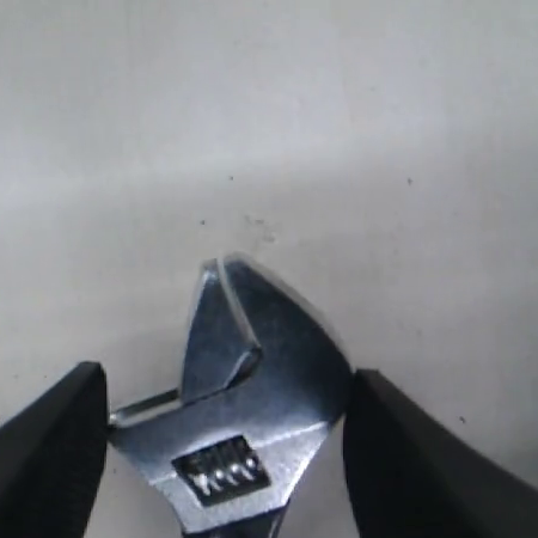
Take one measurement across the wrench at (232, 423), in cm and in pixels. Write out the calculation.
Real size ≈ 4.8 cm
Edge pixels: (177, 513), (306, 305)
Size in pixels = √((306 - 177)² + (513 - 305)²) = 245 px
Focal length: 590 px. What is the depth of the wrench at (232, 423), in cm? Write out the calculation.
Distance = focal length · real size / size in pixels = 590 · 4.8 / 245 = 11.6 cm
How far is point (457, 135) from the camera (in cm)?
14.6
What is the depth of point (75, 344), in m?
0.159
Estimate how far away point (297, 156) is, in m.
0.149
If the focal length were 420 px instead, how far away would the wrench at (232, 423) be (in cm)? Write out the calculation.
Distance = focal length · real size / size in pixels = 420 · 4.8 / 245 = 8.2 cm
